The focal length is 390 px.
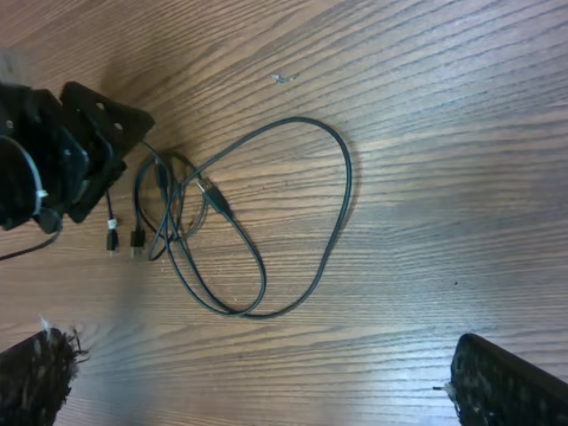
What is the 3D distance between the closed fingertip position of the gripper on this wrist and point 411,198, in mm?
249

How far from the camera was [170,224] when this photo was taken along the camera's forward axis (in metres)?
0.418

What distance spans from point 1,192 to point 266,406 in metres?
0.335

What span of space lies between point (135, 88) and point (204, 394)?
361mm

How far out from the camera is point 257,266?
38.7 centimetres

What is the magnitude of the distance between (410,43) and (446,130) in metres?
0.072

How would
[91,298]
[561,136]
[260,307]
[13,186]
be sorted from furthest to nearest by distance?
[91,298]
[260,307]
[561,136]
[13,186]

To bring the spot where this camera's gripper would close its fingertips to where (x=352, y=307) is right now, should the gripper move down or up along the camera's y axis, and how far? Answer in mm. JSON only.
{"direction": "down", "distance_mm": 52}

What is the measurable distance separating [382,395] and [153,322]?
0.275 metres

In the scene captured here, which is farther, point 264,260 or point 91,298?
point 91,298

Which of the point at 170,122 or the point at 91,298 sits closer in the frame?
the point at 170,122

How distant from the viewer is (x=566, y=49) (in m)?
0.257

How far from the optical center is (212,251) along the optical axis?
15.96 inches

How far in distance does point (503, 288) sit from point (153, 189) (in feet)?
1.133

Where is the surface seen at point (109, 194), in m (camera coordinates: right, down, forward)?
(-0.208, -0.022, 0.447)

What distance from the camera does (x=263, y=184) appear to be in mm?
365

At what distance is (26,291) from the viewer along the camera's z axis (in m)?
0.559

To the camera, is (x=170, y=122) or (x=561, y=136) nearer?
(x=561, y=136)

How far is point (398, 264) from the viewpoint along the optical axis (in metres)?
0.331

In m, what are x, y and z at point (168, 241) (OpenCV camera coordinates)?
(-0.129, 0.032, 0.423)

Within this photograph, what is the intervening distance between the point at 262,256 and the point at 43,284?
1.200ft

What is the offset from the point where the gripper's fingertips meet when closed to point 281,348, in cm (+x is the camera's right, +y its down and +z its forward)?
(0.1, 10.6, 30.3)

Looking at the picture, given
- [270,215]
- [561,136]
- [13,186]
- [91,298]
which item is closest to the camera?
[13,186]

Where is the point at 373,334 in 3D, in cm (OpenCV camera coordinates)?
(8.1, 11.1, 35.4)

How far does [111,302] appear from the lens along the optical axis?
0.487m

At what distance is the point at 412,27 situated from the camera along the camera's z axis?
288 mm

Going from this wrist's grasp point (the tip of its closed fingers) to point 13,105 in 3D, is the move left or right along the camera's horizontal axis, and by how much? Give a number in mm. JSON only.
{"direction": "left", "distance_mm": 189}
